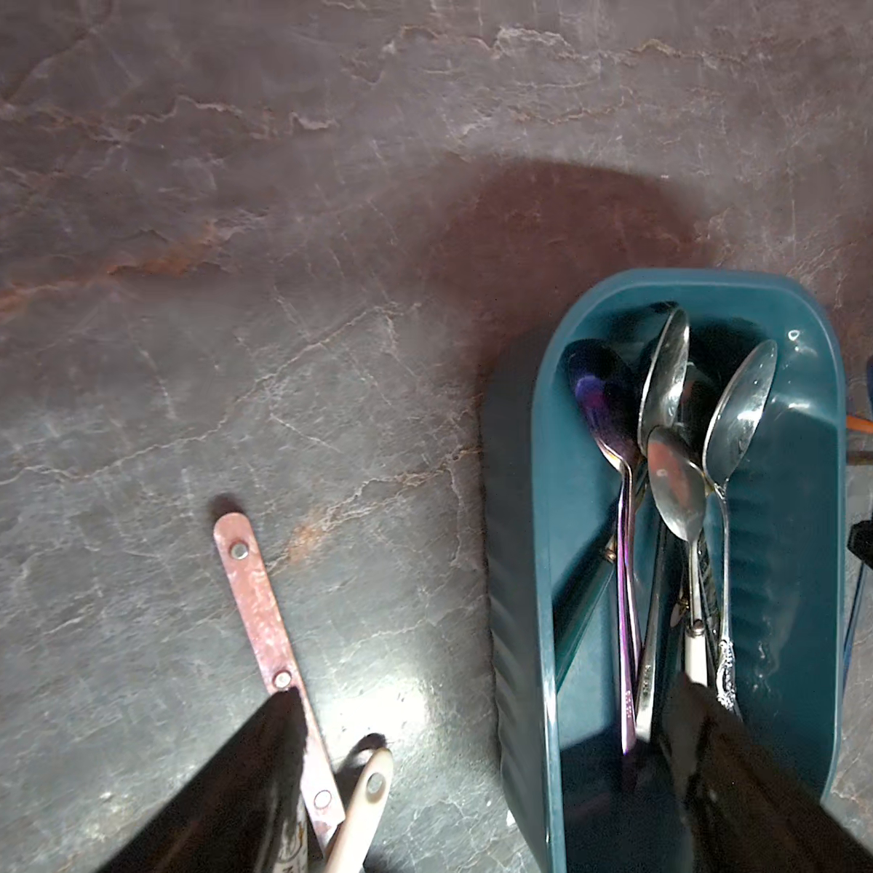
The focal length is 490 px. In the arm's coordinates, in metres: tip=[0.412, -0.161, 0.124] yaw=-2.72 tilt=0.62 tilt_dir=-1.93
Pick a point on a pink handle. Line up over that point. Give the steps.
Pink handle: at (264, 604)
Spot straight below the gripper: (363, 560)
Gap right in the picture ≈ -0.036 m
Gap up in the picture ≈ -0.008 m
Picture right, in the arm's axes = (cos(yaw), sin(yaw)) = (cos(-2.72), sin(-2.72)) = (-0.912, -0.409)
Picture up, in the arm's axes = (-sin(yaw), cos(yaw)) = (0.409, -0.912)
Move = gap right × picture right + gap up × picture up = -0.036 × (-0.912, -0.409) + (-0.008) × (0.409, -0.912) = (0.030, 0.022) m
Goal = tip + move = (0.412, -0.161) + (0.030, 0.022) = (0.442, -0.139) m
Length of the move = √(0.030² + 0.022²) = 0.037 m
Lined up before the move (within 0.02 m)? 0.037 ≥ 0.02, so no
